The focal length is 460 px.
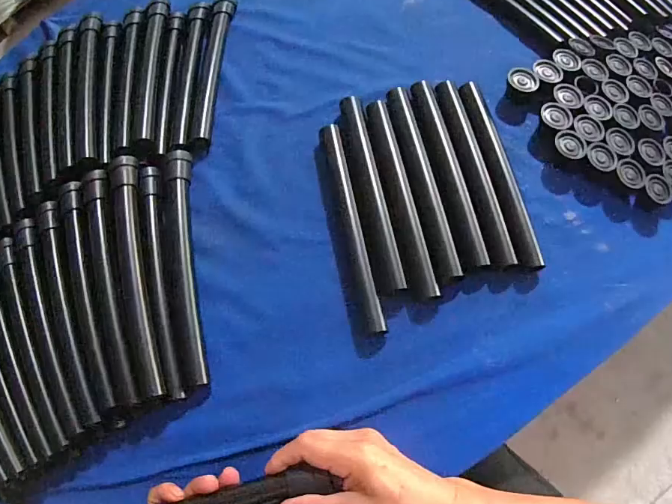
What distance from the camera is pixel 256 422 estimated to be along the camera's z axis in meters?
0.387

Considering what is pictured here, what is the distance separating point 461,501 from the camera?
0.301m

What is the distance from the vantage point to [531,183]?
1.446ft

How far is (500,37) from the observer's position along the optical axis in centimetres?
50.7

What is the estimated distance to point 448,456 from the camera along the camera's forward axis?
372 millimetres

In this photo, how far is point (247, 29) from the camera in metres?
0.559

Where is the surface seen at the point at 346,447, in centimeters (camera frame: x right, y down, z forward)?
(0.5, 13.7, 30.4)

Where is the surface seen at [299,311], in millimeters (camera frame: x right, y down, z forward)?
(-34, 54, 421)

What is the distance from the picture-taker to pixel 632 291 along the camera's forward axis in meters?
0.394

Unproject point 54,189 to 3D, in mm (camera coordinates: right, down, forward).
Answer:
(-314, -81, 439)

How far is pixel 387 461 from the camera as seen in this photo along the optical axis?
30.2 cm

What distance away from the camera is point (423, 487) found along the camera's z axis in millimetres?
299
